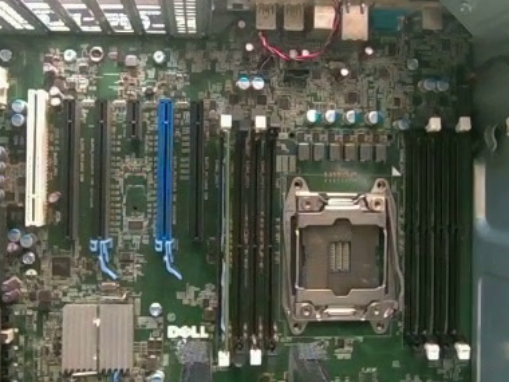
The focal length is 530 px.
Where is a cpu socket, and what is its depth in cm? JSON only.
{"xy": [339, 278], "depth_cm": 35.4}
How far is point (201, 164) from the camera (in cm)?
35.0
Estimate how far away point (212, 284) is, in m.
0.352
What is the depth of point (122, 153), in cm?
35.2
